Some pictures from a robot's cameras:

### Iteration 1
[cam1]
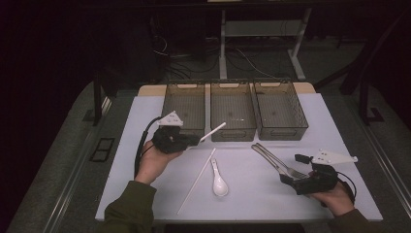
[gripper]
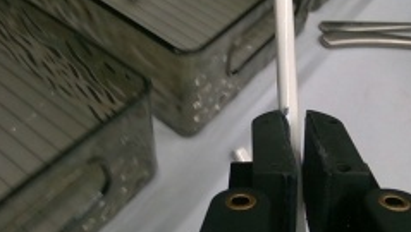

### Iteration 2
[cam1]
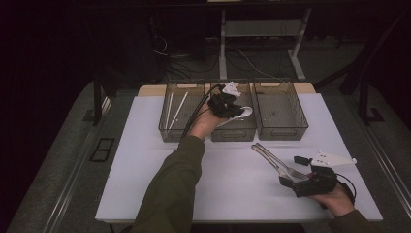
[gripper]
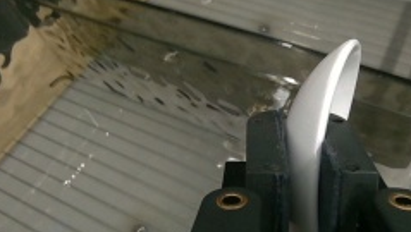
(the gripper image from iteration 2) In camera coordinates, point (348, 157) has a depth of 8 centimetres.
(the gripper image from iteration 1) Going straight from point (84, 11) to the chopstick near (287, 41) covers 14 centimetres.
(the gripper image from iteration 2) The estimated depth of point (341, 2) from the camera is 29 centimetres.
